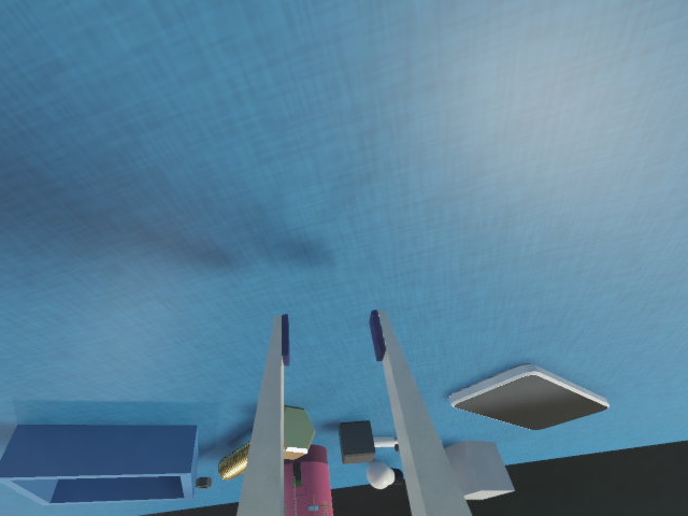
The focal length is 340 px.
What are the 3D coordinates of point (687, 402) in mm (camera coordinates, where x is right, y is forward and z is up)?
(316, 360, -135)

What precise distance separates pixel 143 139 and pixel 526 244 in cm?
15.1

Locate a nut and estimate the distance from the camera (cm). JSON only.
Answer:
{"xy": [203, 483], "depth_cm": 38.6}

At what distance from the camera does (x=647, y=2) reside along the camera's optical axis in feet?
0.31

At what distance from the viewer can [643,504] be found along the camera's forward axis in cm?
67.5

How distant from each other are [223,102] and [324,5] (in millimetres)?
35

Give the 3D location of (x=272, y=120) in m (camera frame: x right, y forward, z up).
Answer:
(-0.021, 0.098, 0.040)

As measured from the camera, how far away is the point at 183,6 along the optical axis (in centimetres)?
7.5

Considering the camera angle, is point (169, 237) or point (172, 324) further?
point (172, 324)

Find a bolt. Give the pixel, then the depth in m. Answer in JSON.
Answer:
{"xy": [294, 443], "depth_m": 0.240}

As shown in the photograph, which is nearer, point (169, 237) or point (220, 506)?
point (169, 237)

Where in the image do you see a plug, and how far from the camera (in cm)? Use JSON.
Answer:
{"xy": [385, 441], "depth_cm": 33.3}

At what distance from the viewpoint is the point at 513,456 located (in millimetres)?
463

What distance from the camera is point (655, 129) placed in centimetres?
12.3

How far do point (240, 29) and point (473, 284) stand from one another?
0.469ft

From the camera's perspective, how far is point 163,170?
0.10m

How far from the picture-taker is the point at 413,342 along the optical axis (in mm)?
208

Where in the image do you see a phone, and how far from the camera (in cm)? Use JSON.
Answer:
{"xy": [528, 398], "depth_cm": 27.8}

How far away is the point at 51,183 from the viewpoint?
0.10 meters

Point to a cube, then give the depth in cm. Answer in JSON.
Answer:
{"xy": [356, 442], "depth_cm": 28.8}

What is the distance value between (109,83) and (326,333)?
14.6cm

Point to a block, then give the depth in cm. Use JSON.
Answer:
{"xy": [478, 469], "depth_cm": 36.6}
